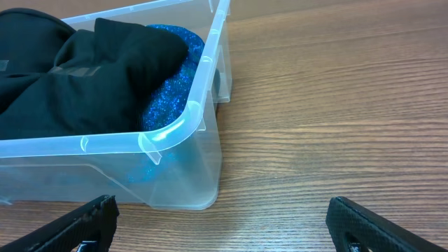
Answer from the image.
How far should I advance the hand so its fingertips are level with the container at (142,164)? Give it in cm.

7.1cm.

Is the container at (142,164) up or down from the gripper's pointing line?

Down.

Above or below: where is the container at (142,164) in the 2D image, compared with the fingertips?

Above.

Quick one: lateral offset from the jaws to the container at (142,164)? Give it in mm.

60mm left.

